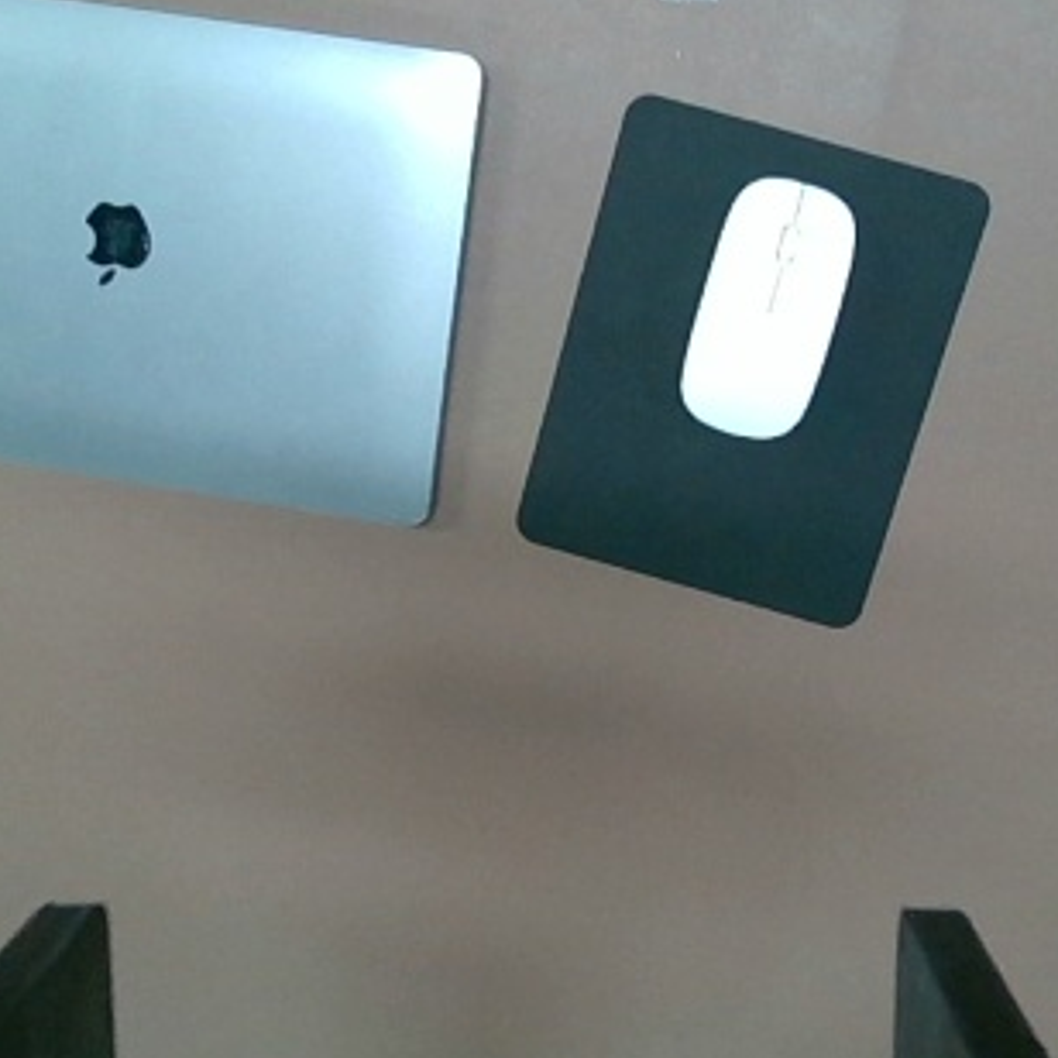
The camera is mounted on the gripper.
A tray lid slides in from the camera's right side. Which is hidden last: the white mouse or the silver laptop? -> the silver laptop
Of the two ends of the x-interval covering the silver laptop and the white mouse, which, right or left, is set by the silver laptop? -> left
